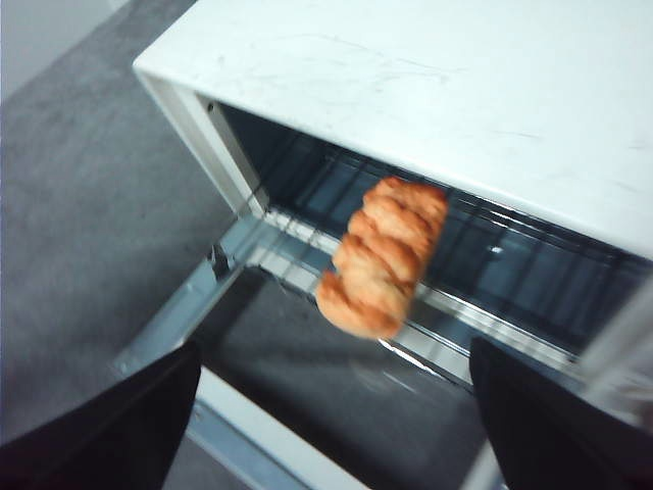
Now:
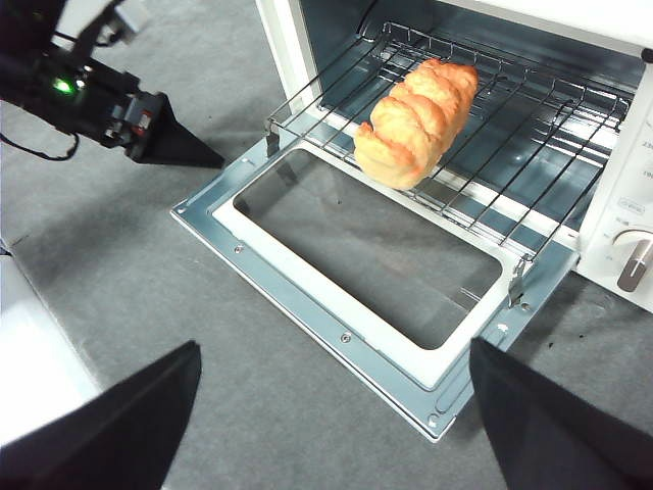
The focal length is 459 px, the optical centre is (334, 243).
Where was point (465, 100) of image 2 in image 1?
[436, 228]
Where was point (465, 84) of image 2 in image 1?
[434, 211]
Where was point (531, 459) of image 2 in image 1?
on the gripper
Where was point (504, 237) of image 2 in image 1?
hidden
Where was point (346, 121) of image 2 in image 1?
[300, 227]
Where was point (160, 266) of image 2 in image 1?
hidden
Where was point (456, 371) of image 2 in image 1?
out of view
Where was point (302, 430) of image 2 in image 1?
out of view
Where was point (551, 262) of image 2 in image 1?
hidden
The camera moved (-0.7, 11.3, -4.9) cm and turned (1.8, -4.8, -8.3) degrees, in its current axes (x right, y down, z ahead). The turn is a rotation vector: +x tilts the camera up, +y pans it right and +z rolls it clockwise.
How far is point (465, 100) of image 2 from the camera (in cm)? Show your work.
Match in image 1: (436, 228)
Lens distortion: small
With the camera's turn undone = (436, 228) rotated by (-1.8, 4.8, 8.3) degrees = (477, 260)
Disparity in y = 260 - 100 = 160 px
Pixels from centre = 260 - 243 = 17 px
Depth = (focal length * move down - pixels from centre * move ahead) / disparity = (459 * 11.3 - 17 * (-4.9)) / 160 = (5186.7 - (-83.3)) / 160 = 5270 / 160 = 32.9 cm
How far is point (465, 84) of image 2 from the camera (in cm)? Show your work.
Match in image 1: (434, 211)
Lens distortion: small
With the camera's turn undone = (434, 211) rotated by (-1.8, 4.8, 8.3) degrees = (477, 243)
Disparity in y = 243 - 84 = 159 px
Pixels from centre = 243 - 243 = 0 px
Depth = (focal length * move down - pixels from centre * move ahead) / disparity = (459 * 11.3 - 0 * (-4.9)) / 159 = (5186.7 - 0) / 159 = 5186.7 / 159 = 32.6 cm
